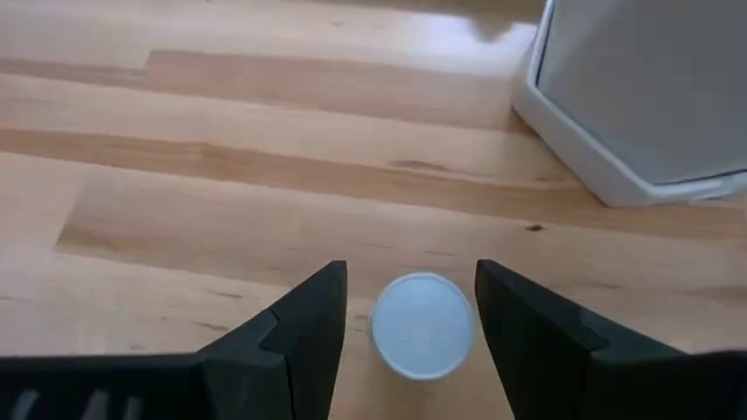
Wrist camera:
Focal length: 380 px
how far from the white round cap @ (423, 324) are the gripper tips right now about 1.7 centimetres
